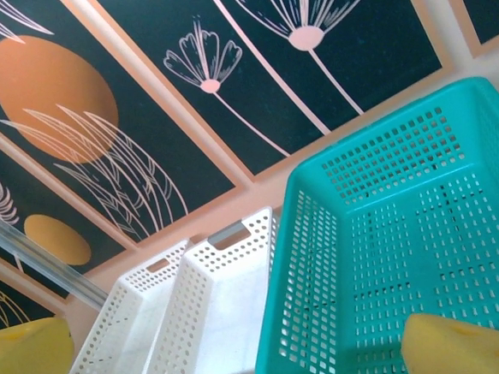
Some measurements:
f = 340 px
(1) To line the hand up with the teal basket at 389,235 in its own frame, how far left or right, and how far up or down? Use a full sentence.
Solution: To center the teal basket at 389,235 on the tool axis, the gripper moves 20.8 cm right and 15.7 cm down.
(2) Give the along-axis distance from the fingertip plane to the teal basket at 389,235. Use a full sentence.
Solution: The along-axis distance from the fingertips to the teal basket at 389,235 works out to 31.3 cm.
